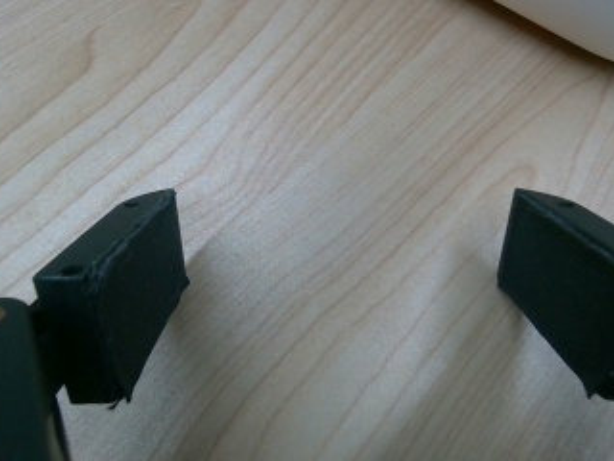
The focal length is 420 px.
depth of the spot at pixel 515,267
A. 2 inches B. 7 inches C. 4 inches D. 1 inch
C.
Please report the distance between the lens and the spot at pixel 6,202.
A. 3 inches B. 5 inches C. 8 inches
B.
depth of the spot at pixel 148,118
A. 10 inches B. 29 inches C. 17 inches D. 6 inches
D.
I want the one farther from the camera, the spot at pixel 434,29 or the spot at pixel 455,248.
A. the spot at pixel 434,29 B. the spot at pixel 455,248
A.
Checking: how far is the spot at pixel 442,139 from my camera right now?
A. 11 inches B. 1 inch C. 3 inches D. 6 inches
D.
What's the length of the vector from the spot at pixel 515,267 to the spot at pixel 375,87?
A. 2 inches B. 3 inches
B.
